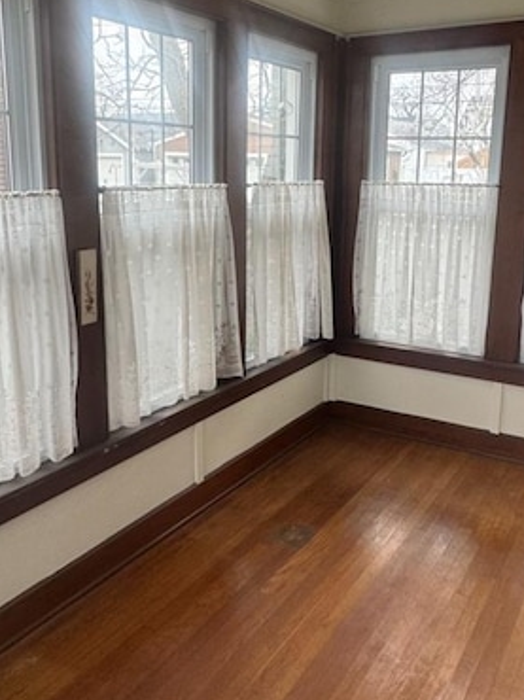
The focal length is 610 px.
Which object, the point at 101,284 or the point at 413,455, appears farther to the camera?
the point at 413,455

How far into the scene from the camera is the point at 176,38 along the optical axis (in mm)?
2397

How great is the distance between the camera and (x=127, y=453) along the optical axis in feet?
8.02

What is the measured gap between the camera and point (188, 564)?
2.57m

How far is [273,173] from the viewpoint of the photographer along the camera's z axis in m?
3.11

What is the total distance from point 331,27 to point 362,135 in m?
0.61

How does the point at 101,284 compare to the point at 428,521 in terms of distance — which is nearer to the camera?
the point at 101,284

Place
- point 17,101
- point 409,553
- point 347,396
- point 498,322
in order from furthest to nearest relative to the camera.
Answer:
point 347,396, point 498,322, point 409,553, point 17,101

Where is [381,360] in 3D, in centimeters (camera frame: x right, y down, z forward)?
(73, 4, 366)

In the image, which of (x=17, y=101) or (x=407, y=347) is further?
(x=407, y=347)

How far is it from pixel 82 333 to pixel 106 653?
3.45 ft

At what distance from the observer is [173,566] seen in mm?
2558

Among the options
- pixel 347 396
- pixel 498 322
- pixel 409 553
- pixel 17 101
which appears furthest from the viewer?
pixel 347 396

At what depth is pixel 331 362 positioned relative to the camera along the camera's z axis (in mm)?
3856

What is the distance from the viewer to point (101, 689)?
78.3 inches

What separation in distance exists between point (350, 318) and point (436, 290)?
1.89ft

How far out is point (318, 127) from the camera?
3340 mm

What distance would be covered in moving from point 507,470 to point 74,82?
278 centimetres

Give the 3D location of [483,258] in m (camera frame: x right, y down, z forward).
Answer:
(1.21, -0.52, 3.21)

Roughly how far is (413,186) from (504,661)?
91.0 inches

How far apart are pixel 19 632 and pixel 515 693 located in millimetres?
1591

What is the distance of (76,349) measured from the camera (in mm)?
2184

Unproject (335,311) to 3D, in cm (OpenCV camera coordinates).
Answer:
(47, -27, 377)
